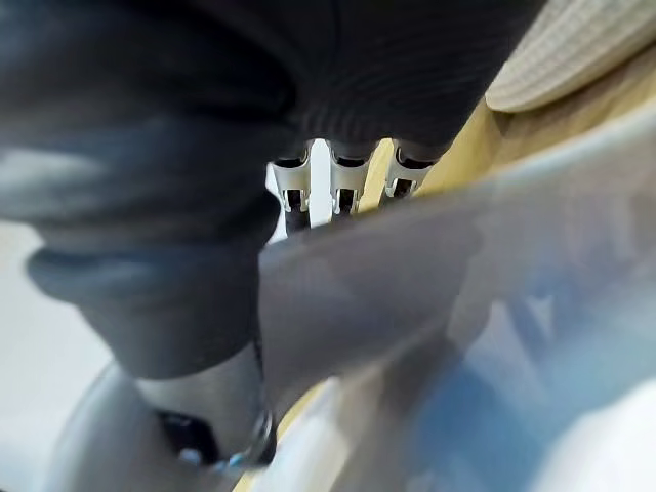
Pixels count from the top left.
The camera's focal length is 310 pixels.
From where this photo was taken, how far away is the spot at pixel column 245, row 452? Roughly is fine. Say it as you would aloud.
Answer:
seventy-six millimetres
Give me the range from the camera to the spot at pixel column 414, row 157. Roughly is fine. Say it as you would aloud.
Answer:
one hundred five millimetres
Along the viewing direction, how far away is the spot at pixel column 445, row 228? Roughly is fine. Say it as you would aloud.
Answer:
one hundred twenty-six millimetres
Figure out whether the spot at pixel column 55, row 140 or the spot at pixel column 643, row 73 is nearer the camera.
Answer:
the spot at pixel column 55, row 140
